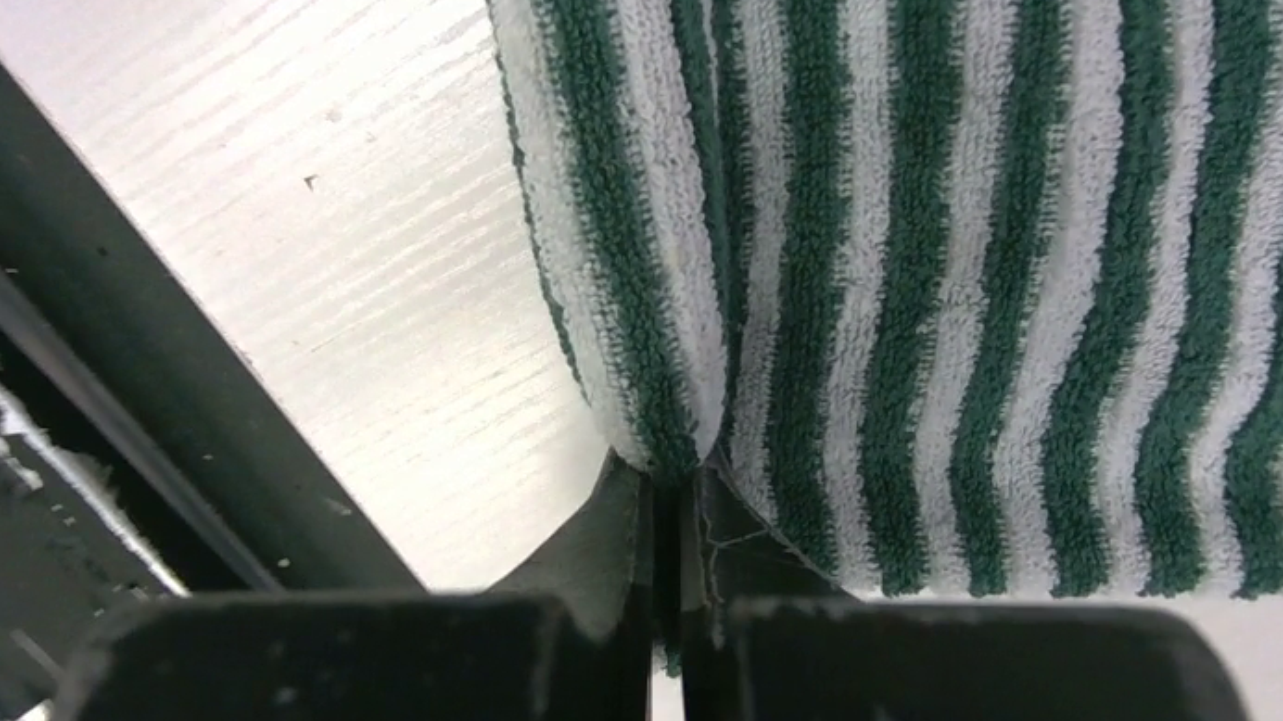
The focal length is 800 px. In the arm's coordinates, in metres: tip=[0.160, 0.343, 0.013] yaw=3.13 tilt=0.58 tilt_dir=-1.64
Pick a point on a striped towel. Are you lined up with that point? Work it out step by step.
Striped towel: pixel (996, 177)
Spot straight below the gripper: (669, 447)
Error right in the picture: about 0.051 m
Error up in the picture: about 0.051 m
Picture right, in the arm's axes = (cos(yaw), sin(yaw)) = (cos(3.13), sin(3.13)) = (-1.000, 0.012)
Picture up, in the arm's axes = (-sin(yaw), cos(yaw)) = (-0.012, -1.000)
Move = error right * picture right + error up * picture up = 0.051 * (-1.000, 0.012) + 0.051 * (-0.012, -1.000) = (-0.052, -0.050) m
Goal = tip + move = (0.160, 0.343) + (-0.052, -0.050) = (0.108, 0.293) m
Distance to move = sqrt((-0.052)^2 + (-0.050)^2) = 0.072 m
Lined up (within 0.02 m)? 0.072 >= 0.02, so no
